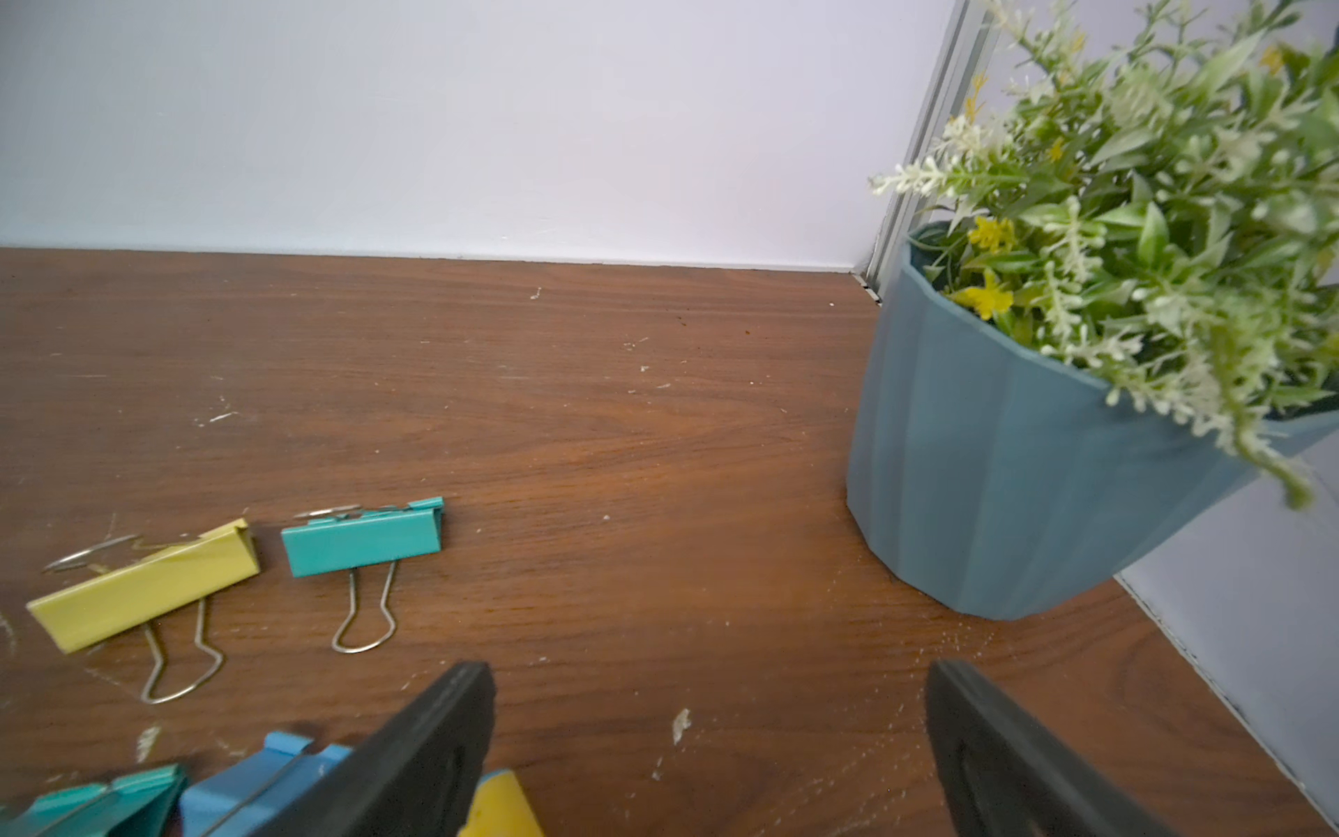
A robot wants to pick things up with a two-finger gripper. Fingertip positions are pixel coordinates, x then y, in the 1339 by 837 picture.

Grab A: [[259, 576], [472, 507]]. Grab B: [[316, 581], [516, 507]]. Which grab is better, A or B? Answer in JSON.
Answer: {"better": "A", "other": "slips"}

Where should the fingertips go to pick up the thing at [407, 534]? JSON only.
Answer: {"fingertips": [[260, 573], [473, 510]]}

